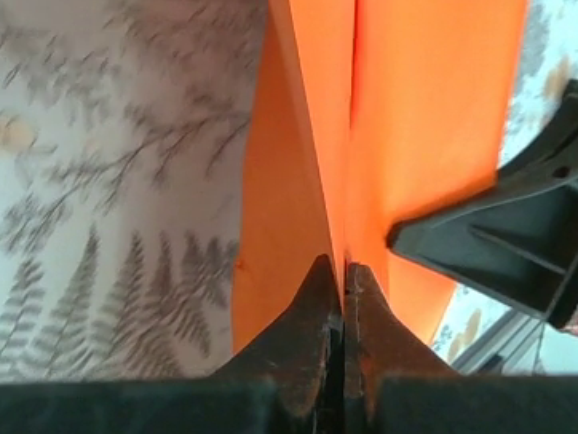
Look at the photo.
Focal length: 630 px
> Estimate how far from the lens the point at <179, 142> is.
23 cm
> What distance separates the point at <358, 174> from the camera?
24 cm
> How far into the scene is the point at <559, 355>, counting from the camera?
86 cm
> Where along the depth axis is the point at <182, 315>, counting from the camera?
25 cm
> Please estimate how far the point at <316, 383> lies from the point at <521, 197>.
21 cm
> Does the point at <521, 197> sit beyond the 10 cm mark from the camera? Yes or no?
Yes
